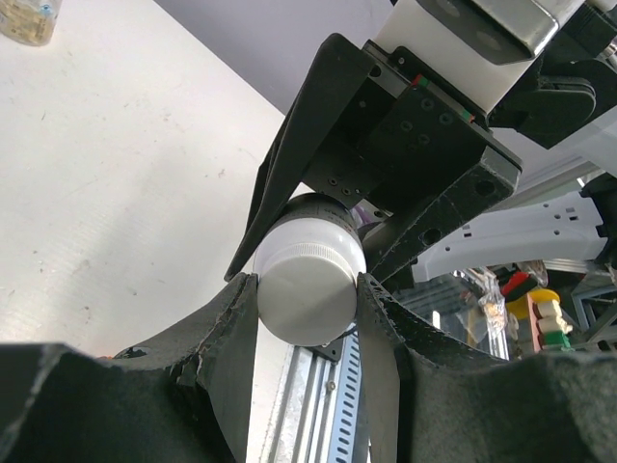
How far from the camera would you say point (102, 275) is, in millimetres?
346 mm

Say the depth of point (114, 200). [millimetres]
382 mm

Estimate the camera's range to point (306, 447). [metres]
0.416 m

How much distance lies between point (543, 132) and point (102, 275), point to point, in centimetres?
36.6 cm

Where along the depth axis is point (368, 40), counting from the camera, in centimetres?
16.1 cm

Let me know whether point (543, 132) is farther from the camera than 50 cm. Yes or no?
no

